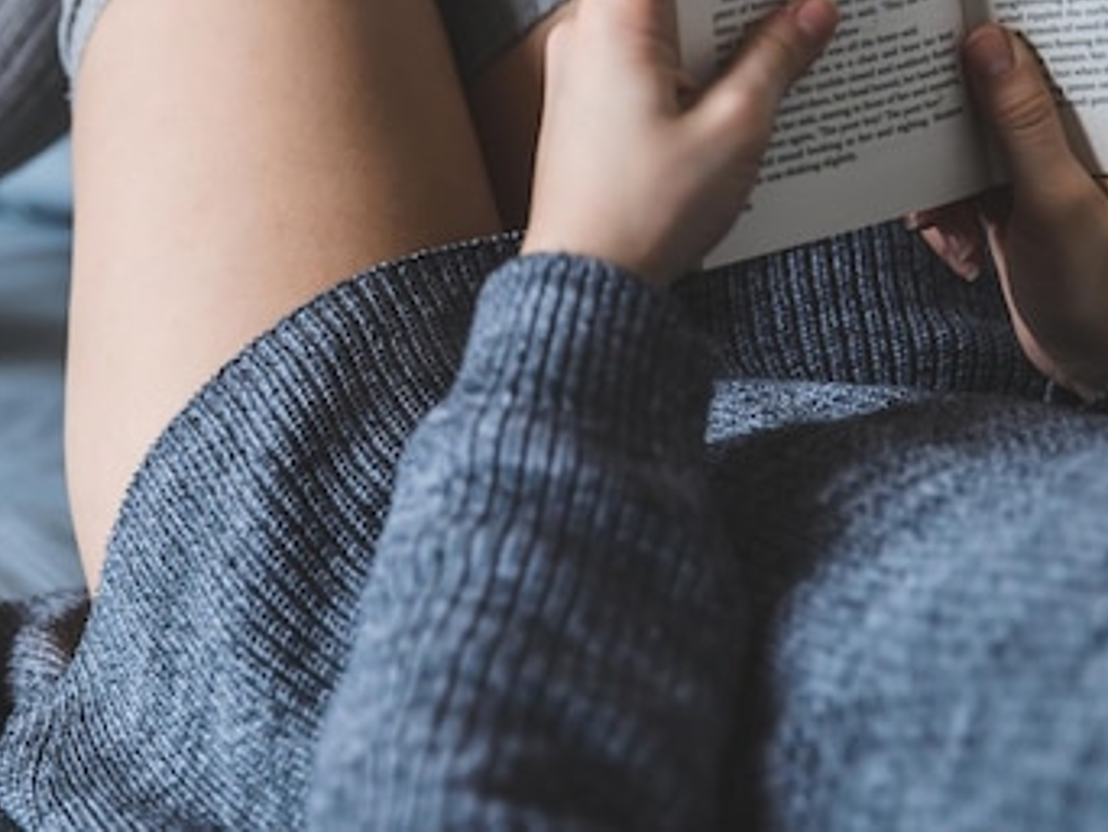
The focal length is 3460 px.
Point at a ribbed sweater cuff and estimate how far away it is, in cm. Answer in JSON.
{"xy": [591, 351], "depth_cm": 117.6}
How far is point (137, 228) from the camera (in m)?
1.386
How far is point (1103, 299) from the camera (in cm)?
132.1
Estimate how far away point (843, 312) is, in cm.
140.1
